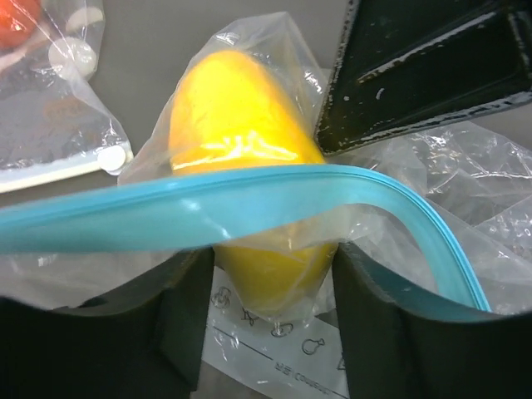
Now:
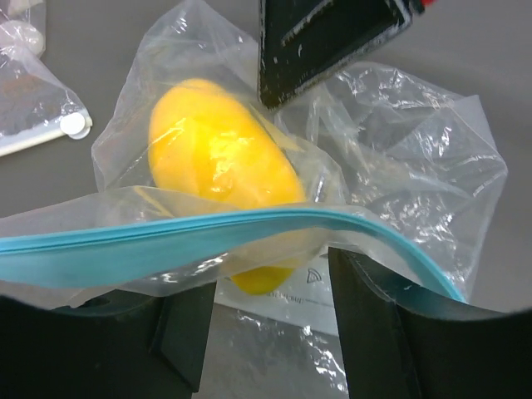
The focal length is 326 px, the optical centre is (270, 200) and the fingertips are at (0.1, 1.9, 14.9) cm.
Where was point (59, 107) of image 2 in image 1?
[100, 137]
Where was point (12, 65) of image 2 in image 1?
[59, 85]
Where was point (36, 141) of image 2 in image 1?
[70, 174]
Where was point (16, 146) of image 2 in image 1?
[48, 177]
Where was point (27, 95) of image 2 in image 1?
[68, 119]
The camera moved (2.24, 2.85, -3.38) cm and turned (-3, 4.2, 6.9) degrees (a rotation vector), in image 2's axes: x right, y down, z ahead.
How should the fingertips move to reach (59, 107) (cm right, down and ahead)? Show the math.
Match in image 1: (100, 137)
Lens distortion: small
With the camera's turn undone = (100, 137) rotated by (3, -4.2, -6.9) degrees = (59, 140)
Shift in y = 140 - 107 = 33 px
Pixels from centre = 140 - 200 = -60 px
Depth = (focal length * move down - pixels from centre * move ahead) / shift = (326 * 2.85 - (-60) * (-3.38)) / 33 = (929.1 - 202.8) / 33 = 726.3 / 33 = 22.0 cm
Right of the camera ~ -14.4 cm
Down from the camera ~ -6.3 cm
From the fingertips = (right, down, depth) - fingertips = (-14.4, -6.3, 22.0) - (0.1, 1.9, 14.9) = (-14.5, -8.2, 7.1) cm
Between the fingers? no
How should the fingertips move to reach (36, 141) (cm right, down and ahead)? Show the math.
Match in image 1: (70, 174)
Lens distortion: small
With the camera's turn undone = (70, 174) rotated by (3, -4.2, -6.9) degrees = (32, 182)
Shift in y = 182 - 141 = 41 px
Pixels from centre = 182 - 200 = -18 px
Depth = (focal length * move down - pixels from centre * move ahead) / shift = (326 * 2.85 - (-18) * (-3.38)) / 41 = (929.1 - 60.84) / 41 = 868.26 / 41 = 21.2 cm
Right of the camera ~ -15.4 cm
Down from the camera ~ -3.9 cm
From the fingertips = (right, down, depth) - fingertips = (-15.4, -3.9, 21.2) - (0.1, 1.9, 14.9) = (-15.5, -5.8, 6.3) cm
Between the fingers? no
